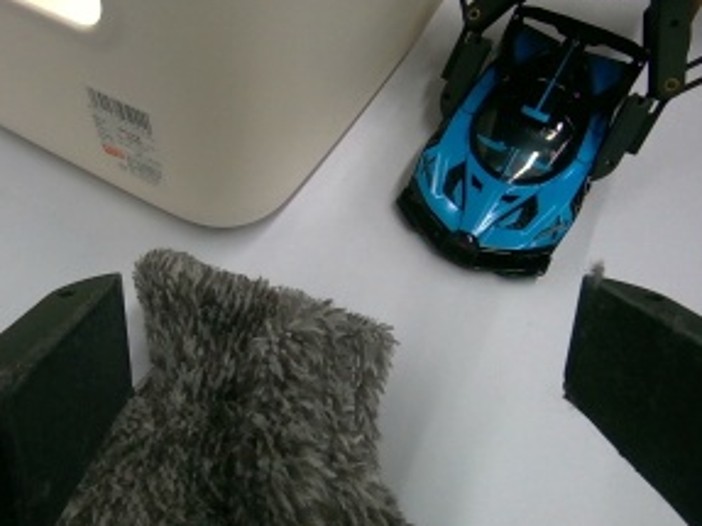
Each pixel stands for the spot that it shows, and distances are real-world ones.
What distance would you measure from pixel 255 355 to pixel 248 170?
0.292 feet

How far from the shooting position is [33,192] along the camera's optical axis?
8.52 inches

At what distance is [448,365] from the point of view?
200mm

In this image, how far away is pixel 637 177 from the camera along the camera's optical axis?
273 millimetres

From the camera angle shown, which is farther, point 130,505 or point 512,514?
point 512,514

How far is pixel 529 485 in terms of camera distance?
0.590 ft

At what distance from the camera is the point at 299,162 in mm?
210

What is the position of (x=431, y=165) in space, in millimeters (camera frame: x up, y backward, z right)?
(41, -229, 33)

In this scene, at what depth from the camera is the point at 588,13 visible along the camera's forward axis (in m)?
0.354

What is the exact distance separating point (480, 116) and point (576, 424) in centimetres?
13.1

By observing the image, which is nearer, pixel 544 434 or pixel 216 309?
pixel 216 309

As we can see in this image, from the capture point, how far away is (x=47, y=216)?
0.210m

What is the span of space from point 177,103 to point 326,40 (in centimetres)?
5.4

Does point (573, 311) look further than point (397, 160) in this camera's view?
No

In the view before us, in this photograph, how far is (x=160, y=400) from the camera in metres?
0.133

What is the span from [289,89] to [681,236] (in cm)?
19.6

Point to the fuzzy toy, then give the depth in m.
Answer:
(255, 422), 0.102 m

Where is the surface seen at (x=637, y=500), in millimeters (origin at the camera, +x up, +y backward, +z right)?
(-78, -183, 94)
